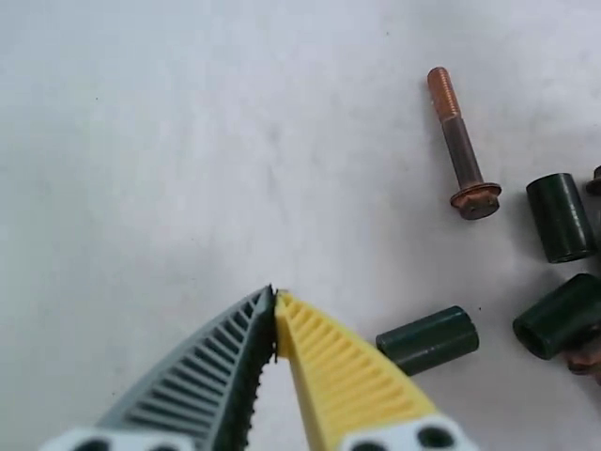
Range to point (560, 239)? -> 6.5 inches
Farther one, point (177, 161) or point (573, 216)? -> point (177, 161)
Can you tell how far point (576, 38) is from the camera? -> 8.1 inches
